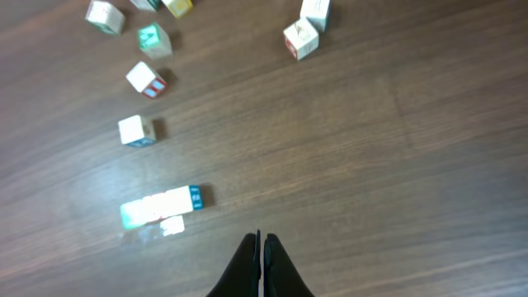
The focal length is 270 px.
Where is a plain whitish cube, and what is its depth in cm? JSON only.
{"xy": [301, 35], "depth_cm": 30.6}
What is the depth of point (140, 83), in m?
0.335
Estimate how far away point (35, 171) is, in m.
0.382
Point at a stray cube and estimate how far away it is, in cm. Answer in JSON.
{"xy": [136, 128], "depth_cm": 32.8}
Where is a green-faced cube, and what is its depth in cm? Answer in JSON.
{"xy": [153, 37], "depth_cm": 34.1}
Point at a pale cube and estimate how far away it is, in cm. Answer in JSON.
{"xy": [143, 77], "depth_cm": 33.5}
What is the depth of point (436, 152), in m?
0.293
